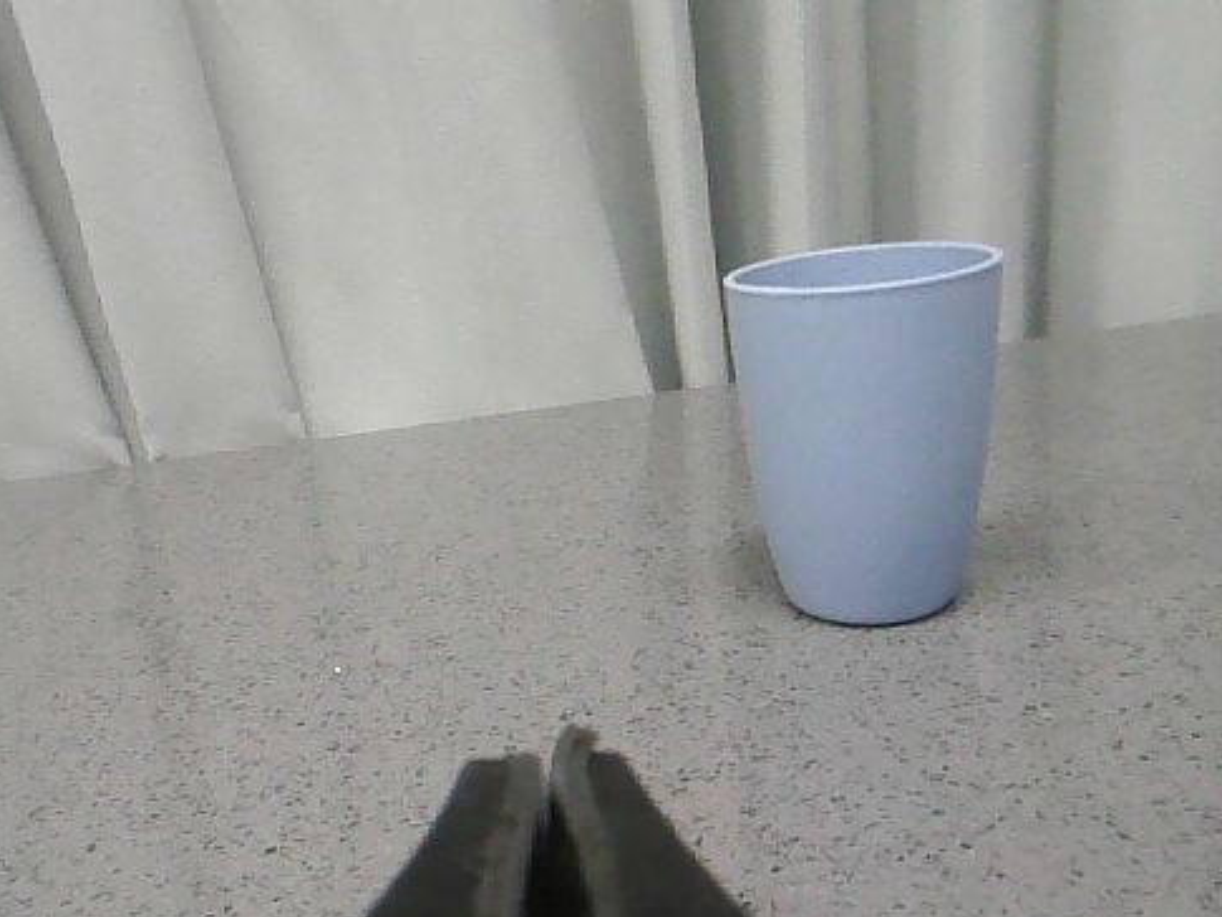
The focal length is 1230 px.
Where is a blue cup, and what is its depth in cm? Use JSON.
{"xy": [867, 346], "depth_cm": 33.4}
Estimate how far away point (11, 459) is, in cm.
67.2
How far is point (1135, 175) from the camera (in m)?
0.698
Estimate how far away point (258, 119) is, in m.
0.637
